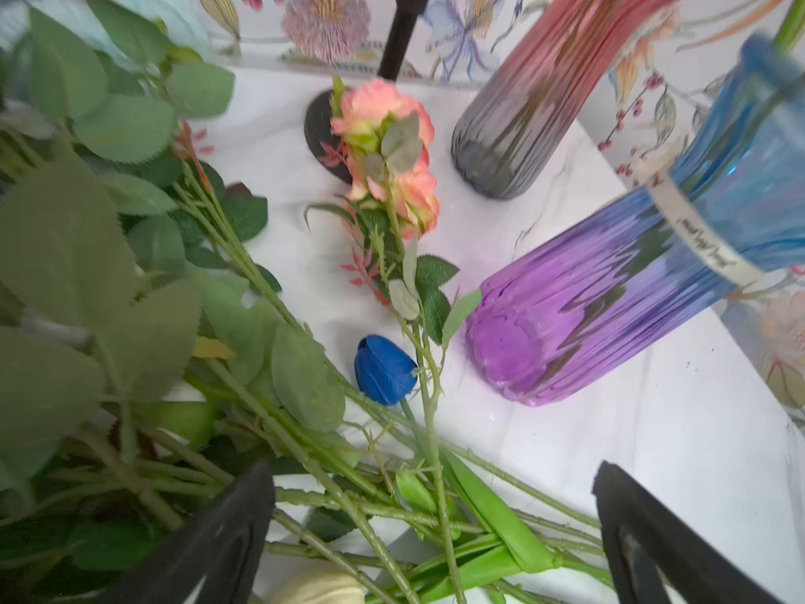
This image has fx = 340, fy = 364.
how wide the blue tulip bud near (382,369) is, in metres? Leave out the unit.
0.041
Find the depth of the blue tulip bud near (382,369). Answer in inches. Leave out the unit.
8.0
